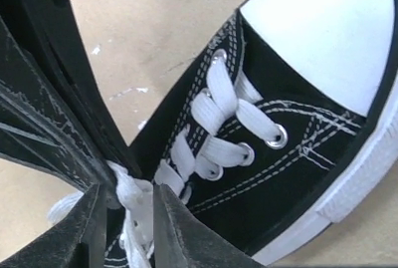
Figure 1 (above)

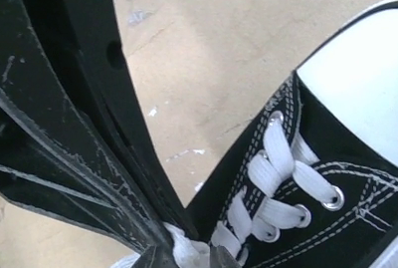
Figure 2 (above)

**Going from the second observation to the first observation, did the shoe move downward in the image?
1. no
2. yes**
1

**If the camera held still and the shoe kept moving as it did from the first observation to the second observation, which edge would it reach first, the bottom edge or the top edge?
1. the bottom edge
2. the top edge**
1

